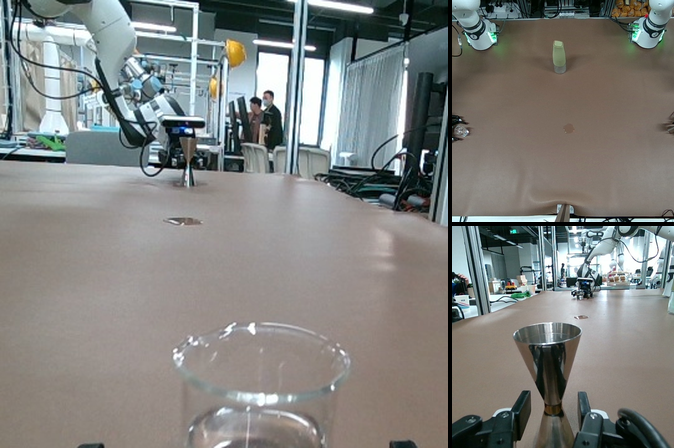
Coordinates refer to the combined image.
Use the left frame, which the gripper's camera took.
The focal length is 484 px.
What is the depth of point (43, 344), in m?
0.270
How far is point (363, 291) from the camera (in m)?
0.419
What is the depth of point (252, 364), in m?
0.265
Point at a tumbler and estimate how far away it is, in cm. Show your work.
Location: (260, 408)
Edges: (184, 446), (331, 446)
Size in pixels = 331 - 184 = 147 px
Actual size ~ 5.8 cm
Depth = focal length * actual size / size in pixels = 484 * 5.8 / 147 = 19.1 cm
